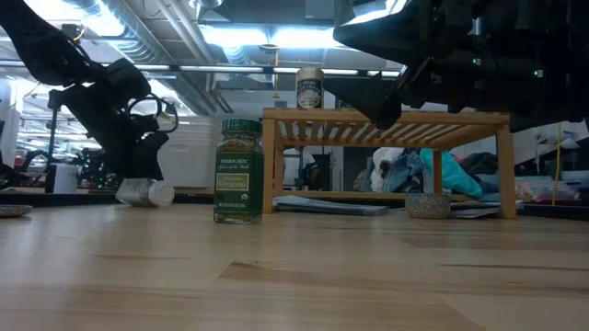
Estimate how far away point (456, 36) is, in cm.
21.5
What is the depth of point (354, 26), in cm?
26.5
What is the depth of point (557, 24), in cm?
31.9
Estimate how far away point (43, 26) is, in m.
0.45
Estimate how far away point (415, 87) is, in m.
0.33
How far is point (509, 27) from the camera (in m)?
0.29
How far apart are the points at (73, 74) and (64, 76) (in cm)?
1.2
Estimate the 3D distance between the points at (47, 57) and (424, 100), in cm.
52.0
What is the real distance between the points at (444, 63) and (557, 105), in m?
0.15
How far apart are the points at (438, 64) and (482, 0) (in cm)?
14.9
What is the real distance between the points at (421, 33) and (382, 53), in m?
0.03
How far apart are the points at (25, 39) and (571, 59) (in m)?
0.66
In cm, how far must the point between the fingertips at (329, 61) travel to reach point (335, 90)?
4.3
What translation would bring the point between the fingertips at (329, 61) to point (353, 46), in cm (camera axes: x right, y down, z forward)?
1.7, 0.3, -4.5
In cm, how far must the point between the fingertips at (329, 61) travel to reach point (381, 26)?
6.6
